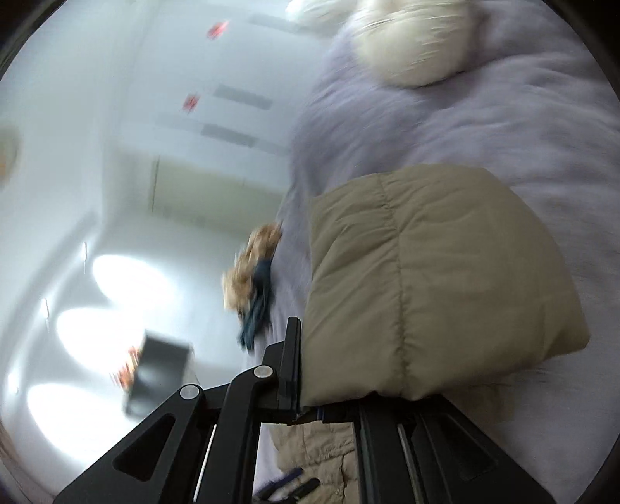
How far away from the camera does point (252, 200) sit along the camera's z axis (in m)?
2.53

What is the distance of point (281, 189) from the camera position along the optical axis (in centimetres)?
207.7

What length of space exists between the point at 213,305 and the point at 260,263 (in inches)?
53.02

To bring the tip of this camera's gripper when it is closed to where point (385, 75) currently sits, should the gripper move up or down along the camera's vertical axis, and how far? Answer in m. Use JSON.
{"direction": "up", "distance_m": 0.449}

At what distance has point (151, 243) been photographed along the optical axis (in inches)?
86.91

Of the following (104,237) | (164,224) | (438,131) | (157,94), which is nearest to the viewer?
(438,131)

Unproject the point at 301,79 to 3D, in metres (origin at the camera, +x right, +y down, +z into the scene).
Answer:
(-0.015, -1.439, 1.457)

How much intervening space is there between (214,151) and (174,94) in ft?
2.16

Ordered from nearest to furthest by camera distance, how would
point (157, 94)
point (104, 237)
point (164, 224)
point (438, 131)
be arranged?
point (438, 131) < point (157, 94) < point (104, 237) < point (164, 224)

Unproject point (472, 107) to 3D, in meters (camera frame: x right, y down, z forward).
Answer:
(0.269, -0.249, 0.245)

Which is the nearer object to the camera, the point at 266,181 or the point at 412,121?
the point at 412,121

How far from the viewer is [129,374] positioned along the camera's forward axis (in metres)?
1.23

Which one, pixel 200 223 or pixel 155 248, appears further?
pixel 200 223

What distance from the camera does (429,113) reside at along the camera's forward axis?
32.7cm

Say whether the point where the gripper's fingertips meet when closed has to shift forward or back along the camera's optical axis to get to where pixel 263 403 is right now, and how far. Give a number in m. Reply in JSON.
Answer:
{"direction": "back", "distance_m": 0.060}

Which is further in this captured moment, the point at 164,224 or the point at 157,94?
the point at 164,224

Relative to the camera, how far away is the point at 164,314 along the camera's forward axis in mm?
1753

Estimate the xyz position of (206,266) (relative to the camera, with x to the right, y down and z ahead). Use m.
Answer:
(-1.011, 0.023, 2.357)

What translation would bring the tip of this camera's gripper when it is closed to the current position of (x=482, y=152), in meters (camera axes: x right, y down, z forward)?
(0.239, -0.187, 0.098)

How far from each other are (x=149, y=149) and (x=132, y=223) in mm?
1020

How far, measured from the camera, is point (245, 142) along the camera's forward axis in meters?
1.76

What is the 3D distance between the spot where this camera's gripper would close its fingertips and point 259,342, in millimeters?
874

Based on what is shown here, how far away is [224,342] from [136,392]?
88.1 cm

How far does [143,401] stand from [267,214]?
2.25m

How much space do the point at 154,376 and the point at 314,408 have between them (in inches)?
70.40

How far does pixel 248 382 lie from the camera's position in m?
0.07

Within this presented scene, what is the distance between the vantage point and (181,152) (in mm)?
1725
